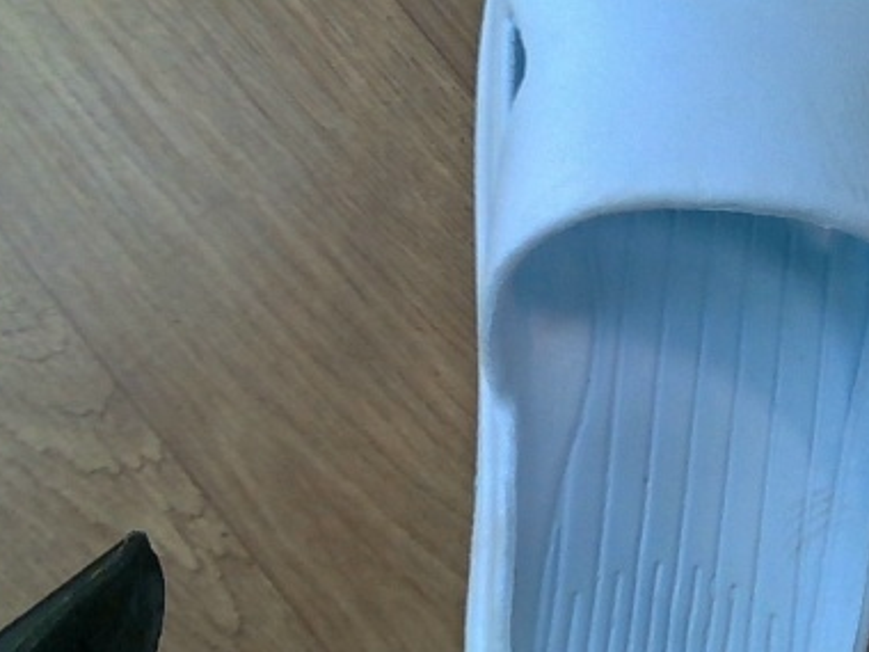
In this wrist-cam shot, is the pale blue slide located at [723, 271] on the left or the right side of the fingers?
Right.
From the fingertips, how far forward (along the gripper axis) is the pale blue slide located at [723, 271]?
~10.5 centimetres.
